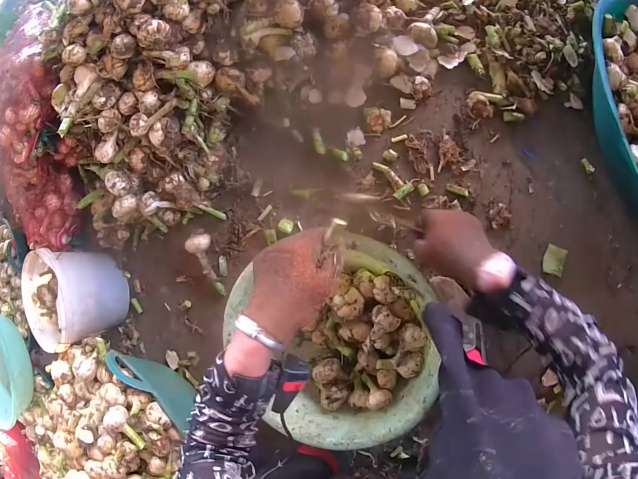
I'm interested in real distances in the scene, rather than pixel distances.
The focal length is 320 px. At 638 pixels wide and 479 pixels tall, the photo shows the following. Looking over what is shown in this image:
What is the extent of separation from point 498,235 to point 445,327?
27.3cm

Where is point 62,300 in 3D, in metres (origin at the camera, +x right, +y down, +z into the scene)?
(-0.540, 0.125, 0.500)

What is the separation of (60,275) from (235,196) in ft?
1.419

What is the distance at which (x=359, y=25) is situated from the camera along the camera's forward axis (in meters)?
0.454

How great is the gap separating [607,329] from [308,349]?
2.018ft

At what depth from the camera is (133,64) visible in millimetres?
452

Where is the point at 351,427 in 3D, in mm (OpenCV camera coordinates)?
(57, 321, 475)

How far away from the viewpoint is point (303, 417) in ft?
1.648

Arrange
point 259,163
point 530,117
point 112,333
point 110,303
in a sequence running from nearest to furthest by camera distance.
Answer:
point 530,117 → point 259,163 → point 110,303 → point 112,333

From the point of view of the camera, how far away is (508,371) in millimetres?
482

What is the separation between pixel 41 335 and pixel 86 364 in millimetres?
221

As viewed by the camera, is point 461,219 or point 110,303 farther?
point 110,303

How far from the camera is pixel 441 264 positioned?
0.357m

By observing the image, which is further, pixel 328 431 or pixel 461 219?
pixel 328 431

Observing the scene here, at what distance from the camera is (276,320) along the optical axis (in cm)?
29.1

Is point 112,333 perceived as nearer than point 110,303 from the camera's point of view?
No

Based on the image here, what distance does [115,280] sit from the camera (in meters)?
0.690

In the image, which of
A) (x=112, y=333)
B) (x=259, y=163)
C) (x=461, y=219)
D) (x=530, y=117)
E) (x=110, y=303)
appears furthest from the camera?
(x=112, y=333)

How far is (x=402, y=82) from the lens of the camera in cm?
51.4

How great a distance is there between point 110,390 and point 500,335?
71.5 centimetres

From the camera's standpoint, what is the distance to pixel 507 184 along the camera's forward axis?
1.572 ft

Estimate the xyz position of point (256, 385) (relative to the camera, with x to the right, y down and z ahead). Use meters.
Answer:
(-0.063, 0.146, 0.292)

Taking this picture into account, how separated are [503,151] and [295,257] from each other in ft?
1.393
